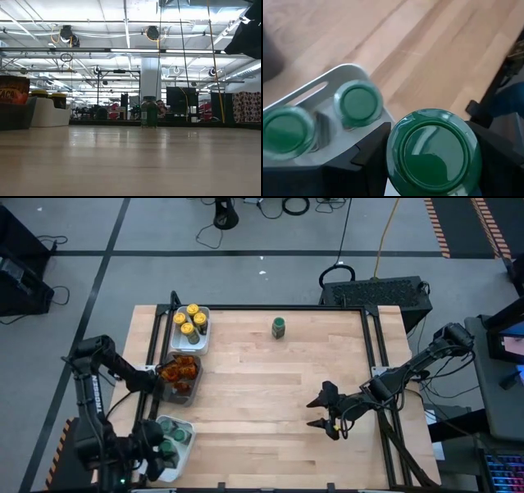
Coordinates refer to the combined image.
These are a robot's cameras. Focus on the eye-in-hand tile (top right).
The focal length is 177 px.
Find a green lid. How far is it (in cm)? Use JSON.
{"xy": [432, 135], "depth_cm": 8.1}
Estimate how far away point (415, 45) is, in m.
0.316
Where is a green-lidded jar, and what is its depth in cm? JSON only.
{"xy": [432, 152], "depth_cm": 7.9}
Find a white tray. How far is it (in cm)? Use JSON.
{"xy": [351, 73], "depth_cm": 20.6}
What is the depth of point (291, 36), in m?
0.253
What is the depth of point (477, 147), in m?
0.079
